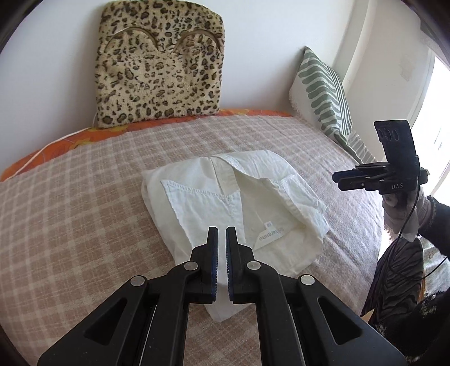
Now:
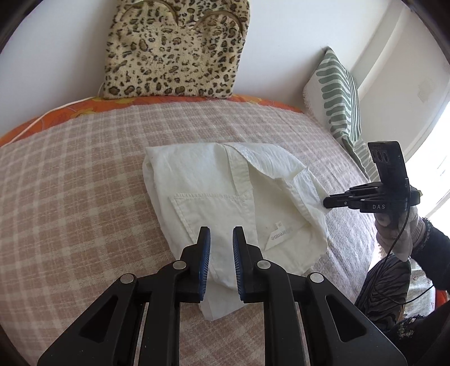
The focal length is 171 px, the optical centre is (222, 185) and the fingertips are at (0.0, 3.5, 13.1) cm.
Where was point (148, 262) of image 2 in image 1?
[155, 273]
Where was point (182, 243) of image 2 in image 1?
[184, 250]
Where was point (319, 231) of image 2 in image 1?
[312, 230]
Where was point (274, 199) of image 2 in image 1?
[264, 201]
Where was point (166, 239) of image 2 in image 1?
[169, 250]
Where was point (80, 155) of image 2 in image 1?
[83, 182]
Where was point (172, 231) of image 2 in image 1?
[174, 242]
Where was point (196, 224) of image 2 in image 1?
[195, 232]
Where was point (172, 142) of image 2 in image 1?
[167, 162]
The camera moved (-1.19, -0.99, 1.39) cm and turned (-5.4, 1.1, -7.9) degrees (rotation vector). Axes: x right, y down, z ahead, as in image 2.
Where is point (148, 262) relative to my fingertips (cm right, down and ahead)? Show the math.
Same point in image 1: (155, 273)
Lens distortion: too large to triangulate
Estimated depth ≈ 15.5 cm
Right of the camera ≈ -7.8 cm
Down from the camera ≈ 8.1 cm
Offset = (right, down, depth) - fingertips = (-7.8, 8.1, 15.5) - (0.0, 3.5, 13.1) = (-7.8, 4.6, 2.4) cm
Between the fingers? no
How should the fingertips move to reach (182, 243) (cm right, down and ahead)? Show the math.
Same point in image 1: (184, 250)
Lens distortion: small
With the camera's turn undone = (184, 250) rotated by (5.4, -1.1, 7.9) degrees = (174, 227)
Disparity in y = 227 - 243 = -16 px
Pixels from centre = 227 - 185 = 42 px
Depth = (focal length · move down - pixels from centre · move ahead) / disparity = (171 · (-0.99) - 42 · 1.39) / (-16) = (-169.29 - 58.38) / (-16) = -227.67 / (-16) = 14.2 cm
Right of the camera ≈ -3.5 cm
Down from the camera ≈ 5.1 cm
Offset = (right, down, depth) - fingertips = (-3.5, 5.1, 14.2) - (0.0, 3.5, 13.1) = (-3.5, 1.6, 1.1) cm
Between the fingers? no
